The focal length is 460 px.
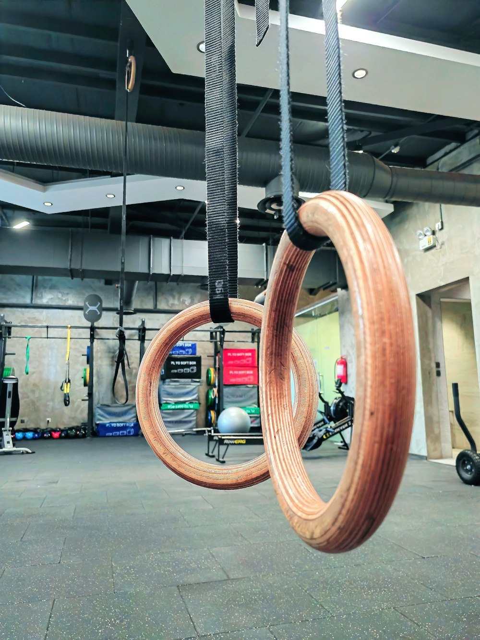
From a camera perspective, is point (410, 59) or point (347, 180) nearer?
point (347, 180)

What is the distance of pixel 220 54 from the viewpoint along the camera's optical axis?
79 cm

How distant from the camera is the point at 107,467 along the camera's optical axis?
5844 mm

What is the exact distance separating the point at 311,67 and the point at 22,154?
94.9 inches

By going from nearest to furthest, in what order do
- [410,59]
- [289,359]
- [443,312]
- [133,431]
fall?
1. [289,359]
2. [410,59]
3. [443,312]
4. [133,431]

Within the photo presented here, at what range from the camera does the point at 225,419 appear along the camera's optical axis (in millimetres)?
6062

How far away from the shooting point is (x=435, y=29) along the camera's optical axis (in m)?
3.86

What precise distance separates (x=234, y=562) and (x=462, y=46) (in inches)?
177

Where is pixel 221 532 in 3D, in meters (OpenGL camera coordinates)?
(-0.13, -1.47, -3.16)

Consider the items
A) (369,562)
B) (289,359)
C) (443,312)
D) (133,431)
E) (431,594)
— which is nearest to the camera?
(289,359)

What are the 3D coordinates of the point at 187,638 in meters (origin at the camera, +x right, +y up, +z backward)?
(-0.21, -1.26, -1.81)

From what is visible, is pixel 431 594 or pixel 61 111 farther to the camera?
pixel 61 111

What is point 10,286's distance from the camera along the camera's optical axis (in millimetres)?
10031

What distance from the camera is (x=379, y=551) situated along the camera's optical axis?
9.10 feet

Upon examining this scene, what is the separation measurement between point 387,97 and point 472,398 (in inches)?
210

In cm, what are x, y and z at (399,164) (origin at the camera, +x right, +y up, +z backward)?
(222, 216, -638)

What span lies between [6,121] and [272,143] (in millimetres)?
2331

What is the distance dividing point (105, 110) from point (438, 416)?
5735 mm

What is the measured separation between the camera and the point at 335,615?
200 centimetres

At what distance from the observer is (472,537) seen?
9.91 ft

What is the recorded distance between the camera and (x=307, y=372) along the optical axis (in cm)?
81

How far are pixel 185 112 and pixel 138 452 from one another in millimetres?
5037

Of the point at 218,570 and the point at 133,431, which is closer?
the point at 218,570
